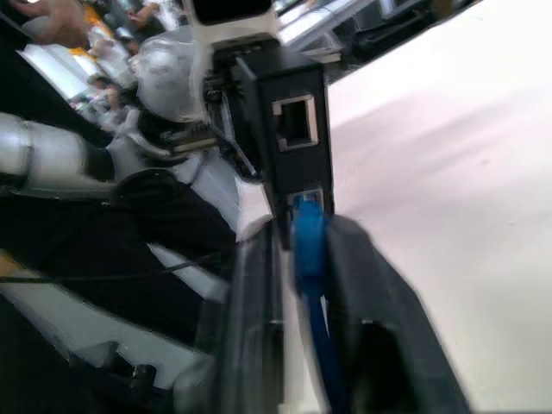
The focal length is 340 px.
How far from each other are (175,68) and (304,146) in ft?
0.621

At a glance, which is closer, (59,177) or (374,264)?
(374,264)

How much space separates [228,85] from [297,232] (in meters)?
0.094

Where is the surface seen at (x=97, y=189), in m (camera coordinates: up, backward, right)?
(0.017, -0.333, -0.171)

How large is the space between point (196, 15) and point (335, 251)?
4.95 inches

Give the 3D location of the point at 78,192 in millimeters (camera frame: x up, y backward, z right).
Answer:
(13, -327, -187)

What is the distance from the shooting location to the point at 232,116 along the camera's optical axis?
15.0 centimetres

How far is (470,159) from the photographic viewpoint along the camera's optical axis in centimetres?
28.3

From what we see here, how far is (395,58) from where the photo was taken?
516mm

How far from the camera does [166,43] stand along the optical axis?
0.258m

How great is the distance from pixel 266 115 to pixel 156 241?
834mm

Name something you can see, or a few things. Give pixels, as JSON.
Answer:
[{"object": "blue Ethernet cable", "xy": [308, 250]}]

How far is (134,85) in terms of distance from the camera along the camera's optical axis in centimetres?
31.1

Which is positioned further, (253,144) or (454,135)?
(454,135)

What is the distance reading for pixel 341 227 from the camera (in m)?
0.085

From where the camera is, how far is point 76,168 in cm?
31.6

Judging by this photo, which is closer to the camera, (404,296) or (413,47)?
(404,296)

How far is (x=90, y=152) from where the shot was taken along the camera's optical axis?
0.325 m
